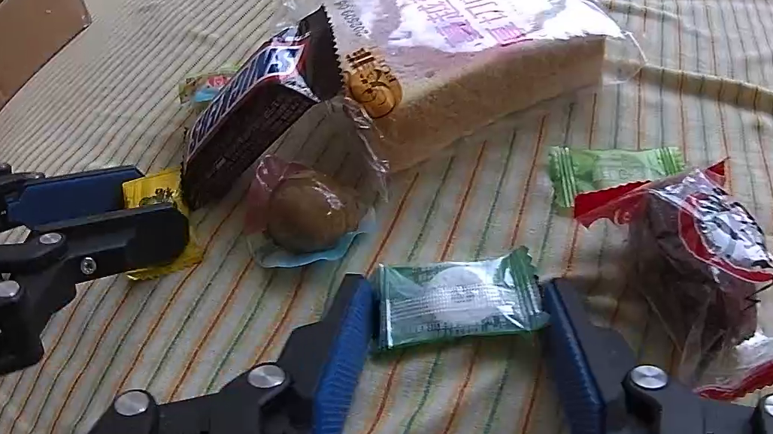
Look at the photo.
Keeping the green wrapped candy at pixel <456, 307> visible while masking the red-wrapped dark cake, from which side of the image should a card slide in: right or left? right
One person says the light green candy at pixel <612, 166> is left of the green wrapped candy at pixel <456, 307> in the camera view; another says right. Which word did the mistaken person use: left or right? left
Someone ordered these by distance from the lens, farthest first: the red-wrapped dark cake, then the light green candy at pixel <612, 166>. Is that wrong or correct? wrong
